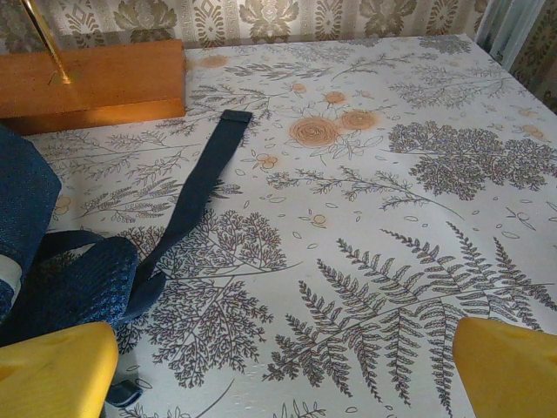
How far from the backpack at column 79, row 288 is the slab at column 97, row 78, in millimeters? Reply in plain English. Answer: Approximately 239 mm.
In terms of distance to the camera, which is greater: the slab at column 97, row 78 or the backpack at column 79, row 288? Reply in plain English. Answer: the slab
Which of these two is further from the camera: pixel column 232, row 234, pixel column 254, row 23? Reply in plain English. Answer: Pixel column 254, row 23 is more distant.
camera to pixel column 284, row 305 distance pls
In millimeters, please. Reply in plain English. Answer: 181 mm or so.
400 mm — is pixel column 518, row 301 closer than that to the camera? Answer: Yes.
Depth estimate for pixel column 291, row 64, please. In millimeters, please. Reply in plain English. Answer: That's 357 mm.
